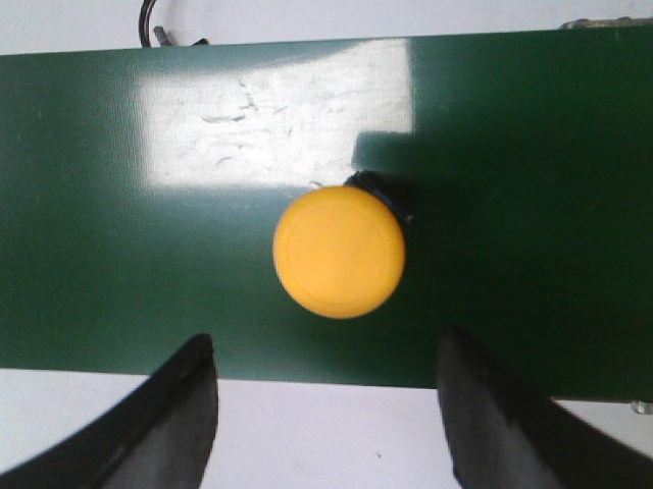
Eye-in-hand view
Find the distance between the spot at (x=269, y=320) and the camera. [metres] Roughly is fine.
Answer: Approximately 0.23 m
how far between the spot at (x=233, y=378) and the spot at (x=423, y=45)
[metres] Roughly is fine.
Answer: Approximately 0.17 m
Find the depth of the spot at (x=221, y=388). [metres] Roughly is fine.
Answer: Approximately 0.31 m
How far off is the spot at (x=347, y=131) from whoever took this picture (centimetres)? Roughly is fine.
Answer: Approximately 21 cm
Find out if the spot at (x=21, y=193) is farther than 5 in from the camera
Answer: Yes
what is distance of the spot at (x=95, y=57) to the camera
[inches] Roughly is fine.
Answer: Approximately 9 in
